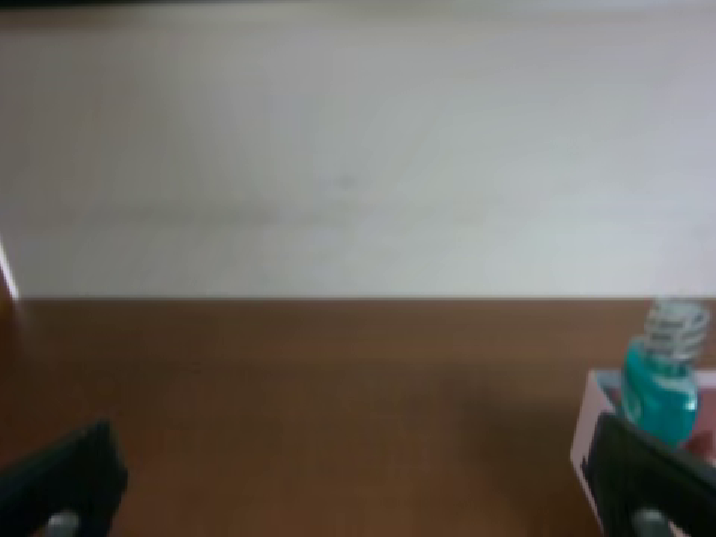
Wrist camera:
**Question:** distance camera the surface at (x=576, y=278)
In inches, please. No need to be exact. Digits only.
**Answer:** 26

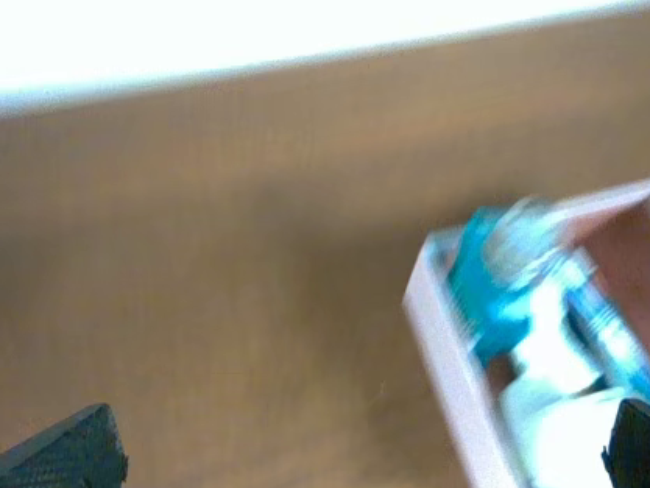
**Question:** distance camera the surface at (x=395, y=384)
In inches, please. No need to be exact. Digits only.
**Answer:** 15

